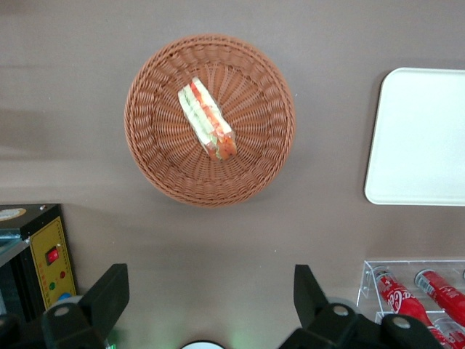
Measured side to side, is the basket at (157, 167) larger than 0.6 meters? nope
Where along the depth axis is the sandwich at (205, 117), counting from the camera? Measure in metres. 0.438 meters
